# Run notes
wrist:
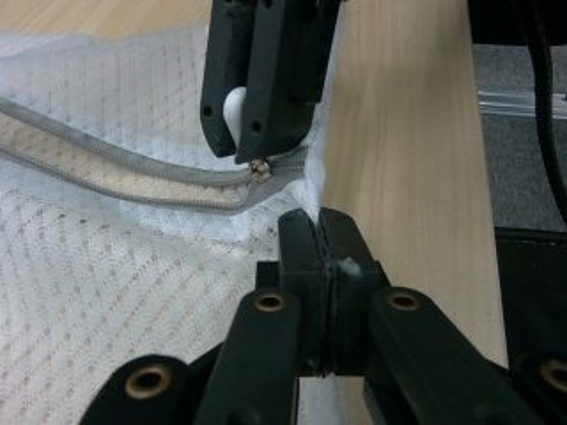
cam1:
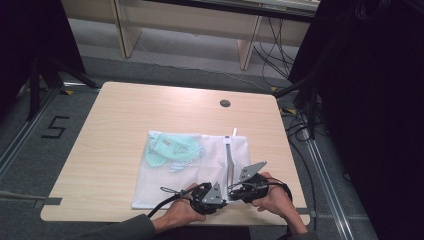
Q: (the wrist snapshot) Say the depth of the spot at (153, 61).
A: About 18.8 cm.
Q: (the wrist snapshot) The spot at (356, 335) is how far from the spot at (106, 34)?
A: They're about 21.5 cm apart.
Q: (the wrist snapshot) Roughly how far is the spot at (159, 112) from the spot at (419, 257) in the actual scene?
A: roughly 12.4 cm
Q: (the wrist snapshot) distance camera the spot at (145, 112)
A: 17.1 cm, roughly.
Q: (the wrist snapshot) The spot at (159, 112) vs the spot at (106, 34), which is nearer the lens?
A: Looks like the spot at (159, 112).
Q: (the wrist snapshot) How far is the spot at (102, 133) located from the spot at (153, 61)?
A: Approximately 4.8 cm.
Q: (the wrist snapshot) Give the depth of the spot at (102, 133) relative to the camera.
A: The spot at (102, 133) sits about 16.5 cm away.
